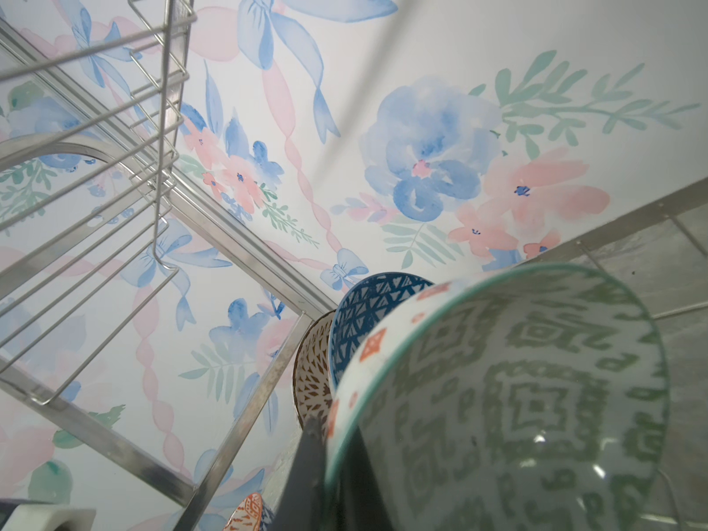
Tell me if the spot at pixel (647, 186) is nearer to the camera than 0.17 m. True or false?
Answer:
False
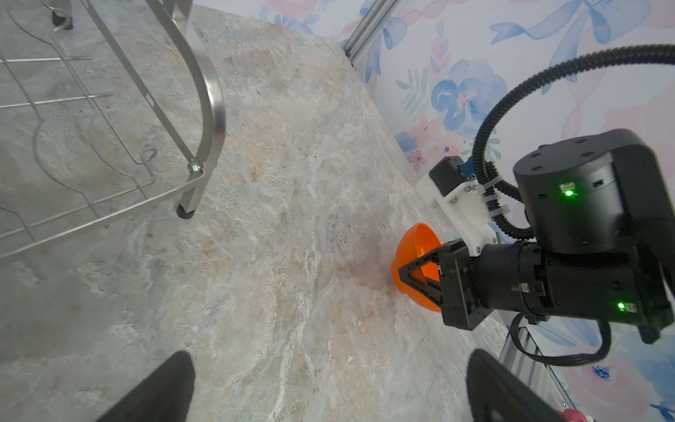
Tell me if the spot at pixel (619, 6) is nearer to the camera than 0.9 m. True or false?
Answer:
True
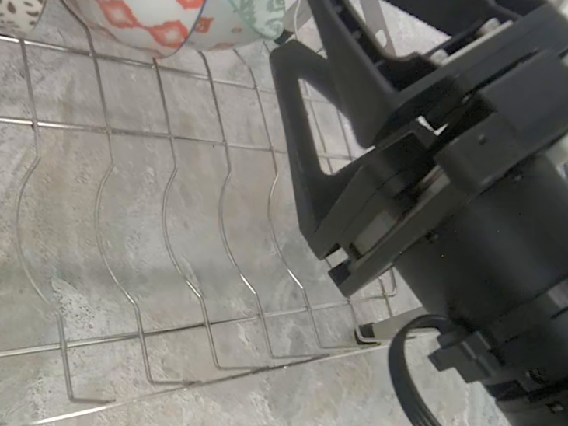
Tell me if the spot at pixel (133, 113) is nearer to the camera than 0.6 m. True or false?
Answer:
True
